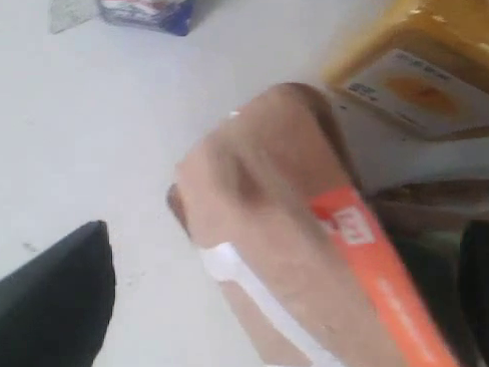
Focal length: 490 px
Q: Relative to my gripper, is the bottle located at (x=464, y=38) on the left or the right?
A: right
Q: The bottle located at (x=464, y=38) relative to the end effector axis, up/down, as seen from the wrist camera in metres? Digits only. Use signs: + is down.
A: -0.040
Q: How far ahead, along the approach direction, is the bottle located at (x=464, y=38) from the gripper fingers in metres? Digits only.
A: 0.070
